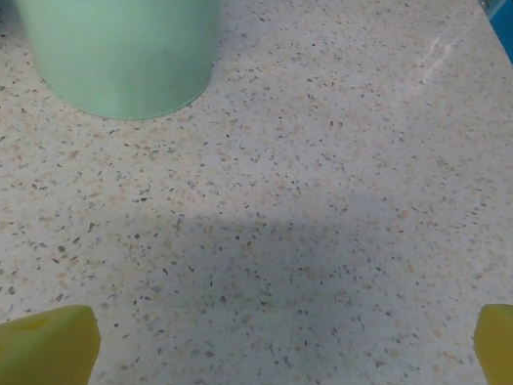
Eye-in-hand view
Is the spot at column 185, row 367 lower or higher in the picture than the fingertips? lower
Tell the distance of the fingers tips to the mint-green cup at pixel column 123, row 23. 14.4 centimetres
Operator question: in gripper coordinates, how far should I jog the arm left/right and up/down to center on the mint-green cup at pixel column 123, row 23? left: 7.0 centimetres; up: 6.1 centimetres
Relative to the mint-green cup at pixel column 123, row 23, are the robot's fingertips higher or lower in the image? lower
